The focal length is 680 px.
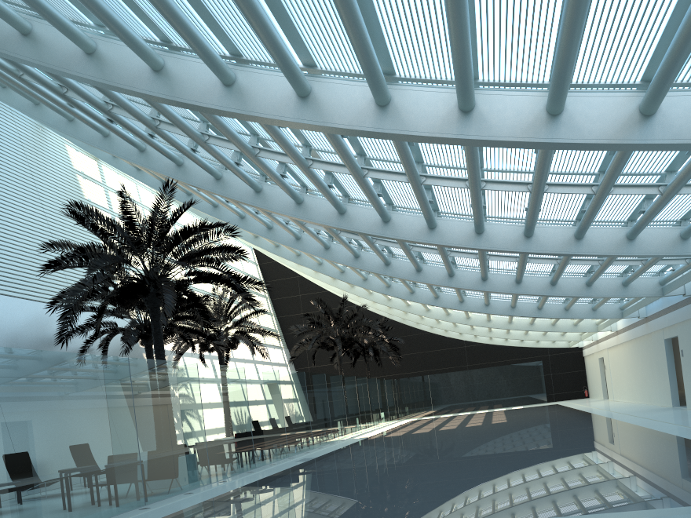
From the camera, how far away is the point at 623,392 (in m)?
30.3

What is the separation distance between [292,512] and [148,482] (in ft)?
13.0

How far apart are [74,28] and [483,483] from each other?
311 inches

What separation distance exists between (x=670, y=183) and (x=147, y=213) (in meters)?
26.7

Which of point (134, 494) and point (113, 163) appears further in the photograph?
point (113, 163)

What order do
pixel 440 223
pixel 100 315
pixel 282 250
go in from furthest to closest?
pixel 282 250
pixel 100 315
pixel 440 223

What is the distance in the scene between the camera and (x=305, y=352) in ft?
151

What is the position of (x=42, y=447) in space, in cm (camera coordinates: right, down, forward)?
(-424, 261, 932)

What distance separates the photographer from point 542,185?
411 inches

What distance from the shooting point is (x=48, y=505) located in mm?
9141

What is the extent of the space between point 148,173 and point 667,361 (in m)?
17.9

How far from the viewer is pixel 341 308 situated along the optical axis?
109 ft

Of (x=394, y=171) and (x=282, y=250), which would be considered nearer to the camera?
(x=394, y=171)

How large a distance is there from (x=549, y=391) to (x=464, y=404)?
5477mm

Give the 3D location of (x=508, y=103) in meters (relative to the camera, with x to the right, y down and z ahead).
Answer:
(1.80, -1.68, 8.00)

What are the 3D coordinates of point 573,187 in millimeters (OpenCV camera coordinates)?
(3509, -1074, 10874)

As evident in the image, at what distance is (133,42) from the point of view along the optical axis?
330 inches

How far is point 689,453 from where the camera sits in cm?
1022

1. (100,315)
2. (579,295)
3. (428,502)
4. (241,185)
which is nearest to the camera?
(428,502)

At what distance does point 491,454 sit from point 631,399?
58.0ft

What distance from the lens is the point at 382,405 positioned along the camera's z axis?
37.3 m

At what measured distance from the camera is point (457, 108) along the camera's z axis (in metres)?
8.12

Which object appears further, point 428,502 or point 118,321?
point 118,321
